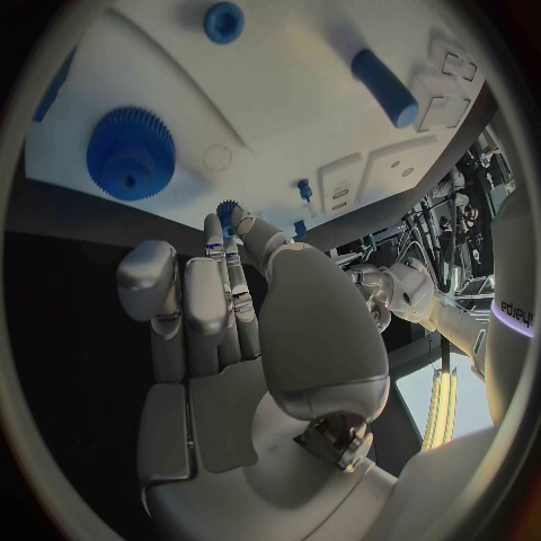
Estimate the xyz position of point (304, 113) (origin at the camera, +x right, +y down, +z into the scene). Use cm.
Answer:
(2.6, -8.5, 8.0)

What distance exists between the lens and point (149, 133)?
2.07 inches

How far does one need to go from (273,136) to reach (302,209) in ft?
0.46

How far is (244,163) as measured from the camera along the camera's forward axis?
116 mm

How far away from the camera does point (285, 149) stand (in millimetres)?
111

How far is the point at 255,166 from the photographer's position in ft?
0.40

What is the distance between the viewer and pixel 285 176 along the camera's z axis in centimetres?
14.7

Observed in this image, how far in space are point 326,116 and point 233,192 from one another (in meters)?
0.10

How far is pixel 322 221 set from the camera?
11.49 inches

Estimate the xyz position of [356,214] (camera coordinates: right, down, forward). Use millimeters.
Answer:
(206, -102, 303)

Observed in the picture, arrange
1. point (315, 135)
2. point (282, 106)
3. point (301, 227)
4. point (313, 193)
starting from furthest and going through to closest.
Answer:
point (301, 227) → point (313, 193) → point (315, 135) → point (282, 106)

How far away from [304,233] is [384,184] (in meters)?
0.15

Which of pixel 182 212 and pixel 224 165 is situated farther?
pixel 182 212

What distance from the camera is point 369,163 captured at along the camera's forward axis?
0.460 ft

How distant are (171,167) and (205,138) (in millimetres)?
27

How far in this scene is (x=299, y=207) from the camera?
8.56 inches

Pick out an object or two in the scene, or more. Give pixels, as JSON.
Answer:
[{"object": "small blue gear", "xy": [228, 213]}, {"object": "blue cylinder", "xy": [383, 87]}, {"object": "large blue gear", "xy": [131, 152]}]

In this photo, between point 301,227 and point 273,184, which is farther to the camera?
point 301,227
